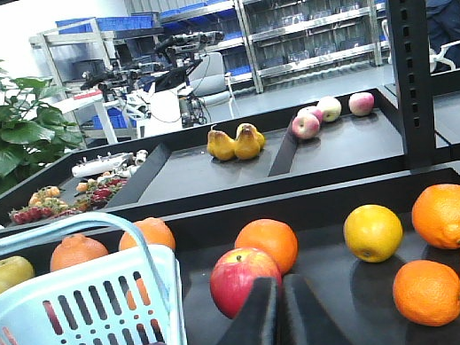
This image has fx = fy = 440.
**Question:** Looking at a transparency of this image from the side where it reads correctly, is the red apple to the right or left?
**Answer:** Right.

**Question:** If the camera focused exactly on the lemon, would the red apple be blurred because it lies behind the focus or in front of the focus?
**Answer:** Behind the focus.

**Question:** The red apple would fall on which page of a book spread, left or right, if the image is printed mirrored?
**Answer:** Left.

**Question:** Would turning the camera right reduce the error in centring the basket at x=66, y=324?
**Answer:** No.

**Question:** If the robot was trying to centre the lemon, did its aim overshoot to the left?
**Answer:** Yes.

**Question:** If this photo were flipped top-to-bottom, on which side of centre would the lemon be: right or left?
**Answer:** Right.

